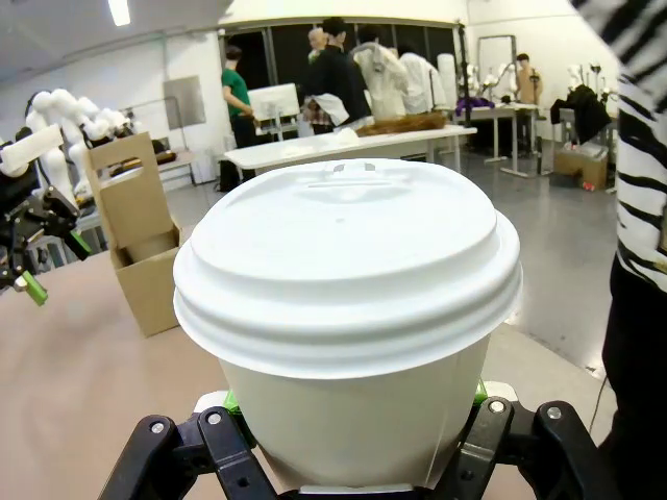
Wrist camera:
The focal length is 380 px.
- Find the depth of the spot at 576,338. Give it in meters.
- The depth is 1.541 m.
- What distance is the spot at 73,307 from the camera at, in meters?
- The spot at 73,307 sits about 0.496 m away.
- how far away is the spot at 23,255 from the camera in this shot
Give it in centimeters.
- I'd say 31.3 cm.
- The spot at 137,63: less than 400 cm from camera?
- No.
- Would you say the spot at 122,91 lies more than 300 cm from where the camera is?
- Yes.
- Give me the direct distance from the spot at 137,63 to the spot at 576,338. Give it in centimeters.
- Roughly 672.1 cm.
